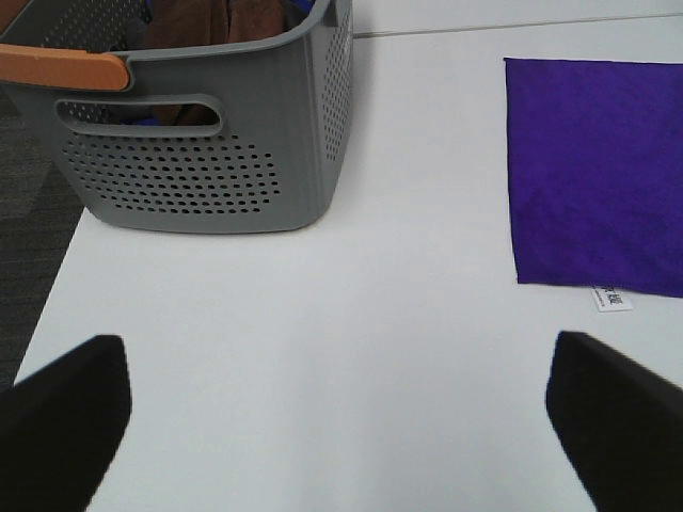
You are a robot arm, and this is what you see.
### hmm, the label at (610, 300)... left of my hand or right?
Right

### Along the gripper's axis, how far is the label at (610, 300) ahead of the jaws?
Approx. 0.260 m

